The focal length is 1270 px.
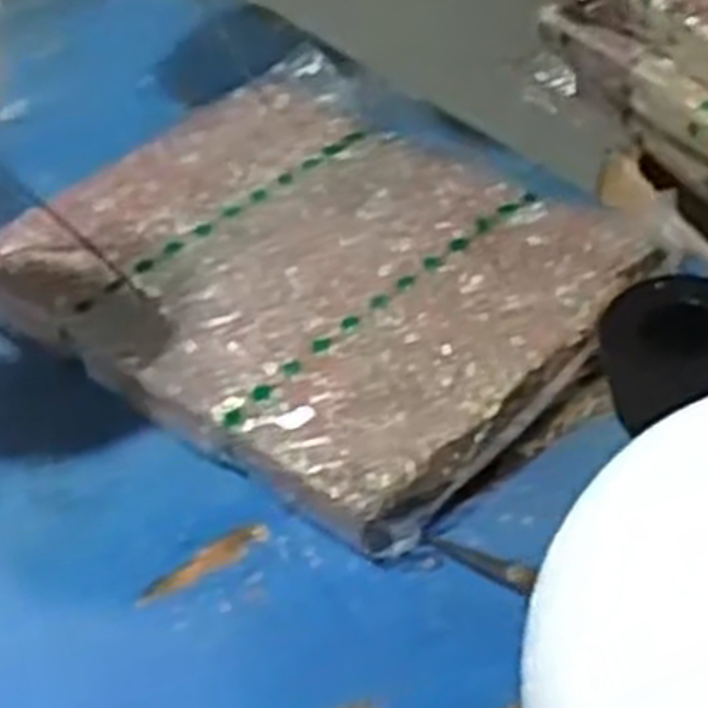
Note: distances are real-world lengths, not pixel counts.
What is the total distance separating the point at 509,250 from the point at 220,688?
40.9 centimetres

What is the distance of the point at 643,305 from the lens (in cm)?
88.6

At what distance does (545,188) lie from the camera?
44.38 inches

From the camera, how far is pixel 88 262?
1.097m

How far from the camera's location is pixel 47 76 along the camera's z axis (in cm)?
149.3

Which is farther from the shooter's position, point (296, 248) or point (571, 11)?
point (571, 11)

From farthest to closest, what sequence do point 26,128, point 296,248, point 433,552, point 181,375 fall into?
point 26,128 → point 296,248 → point 181,375 → point 433,552

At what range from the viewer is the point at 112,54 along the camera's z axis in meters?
1.517

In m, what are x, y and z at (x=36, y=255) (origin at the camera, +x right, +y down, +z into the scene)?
(-0.261, -0.082, 1.120)

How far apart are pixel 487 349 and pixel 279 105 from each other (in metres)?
0.463

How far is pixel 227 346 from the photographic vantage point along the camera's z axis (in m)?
0.972

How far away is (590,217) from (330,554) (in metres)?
0.353

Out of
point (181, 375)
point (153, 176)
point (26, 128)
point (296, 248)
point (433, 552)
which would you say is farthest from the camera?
point (26, 128)

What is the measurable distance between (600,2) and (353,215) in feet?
1.167

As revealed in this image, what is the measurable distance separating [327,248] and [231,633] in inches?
13.70

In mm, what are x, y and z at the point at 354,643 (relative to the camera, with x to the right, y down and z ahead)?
(1, 185, 814)

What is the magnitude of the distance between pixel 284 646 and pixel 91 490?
8.81 inches

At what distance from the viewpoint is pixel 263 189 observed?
1.140 m

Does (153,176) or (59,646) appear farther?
(153,176)

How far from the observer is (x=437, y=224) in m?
1.055

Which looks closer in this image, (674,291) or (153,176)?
(674,291)

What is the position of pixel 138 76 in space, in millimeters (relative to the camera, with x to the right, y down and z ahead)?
(-243, -319, 1532)

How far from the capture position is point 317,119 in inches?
47.54
